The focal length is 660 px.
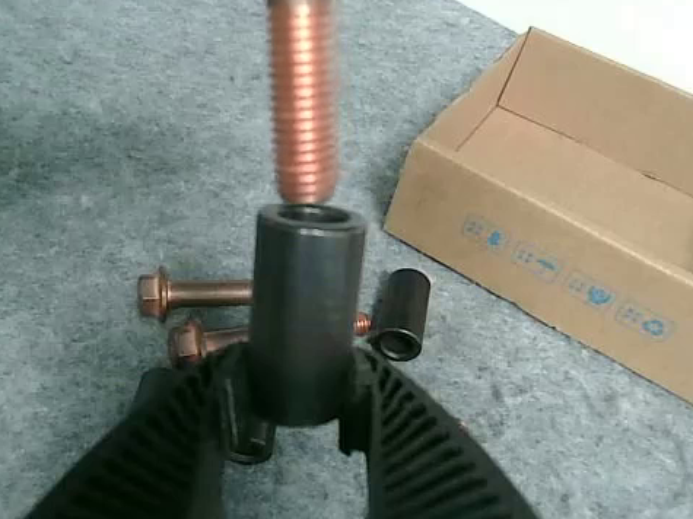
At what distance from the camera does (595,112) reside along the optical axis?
1.167ft

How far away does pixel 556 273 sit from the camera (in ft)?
0.820

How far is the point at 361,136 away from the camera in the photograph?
340 mm

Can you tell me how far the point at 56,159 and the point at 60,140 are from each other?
0.013 m

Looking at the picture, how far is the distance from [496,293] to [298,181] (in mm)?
184

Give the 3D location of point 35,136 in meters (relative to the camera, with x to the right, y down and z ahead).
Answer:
(-0.138, -0.055, 0.289)

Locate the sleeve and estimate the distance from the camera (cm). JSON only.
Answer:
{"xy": [311, 312], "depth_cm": 10.5}

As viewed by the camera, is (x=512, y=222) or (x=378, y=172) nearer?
(x=512, y=222)

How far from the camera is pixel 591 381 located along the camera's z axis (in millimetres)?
258

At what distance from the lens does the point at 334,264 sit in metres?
0.104

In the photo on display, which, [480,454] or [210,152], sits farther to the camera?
[210,152]

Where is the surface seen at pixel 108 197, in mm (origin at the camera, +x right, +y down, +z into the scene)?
(-99, -26, 272)

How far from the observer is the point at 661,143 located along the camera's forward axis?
347 millimetres

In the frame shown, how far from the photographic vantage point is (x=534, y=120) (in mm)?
376

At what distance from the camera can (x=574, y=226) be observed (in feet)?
0.776

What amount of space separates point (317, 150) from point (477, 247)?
0.168m

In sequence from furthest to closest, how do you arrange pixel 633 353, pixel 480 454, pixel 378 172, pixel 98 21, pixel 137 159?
pixel 98 21, pixel 378 172, pixel 137 159, pixel 633 353, pixel 480 454

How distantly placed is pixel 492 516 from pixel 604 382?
0.192m
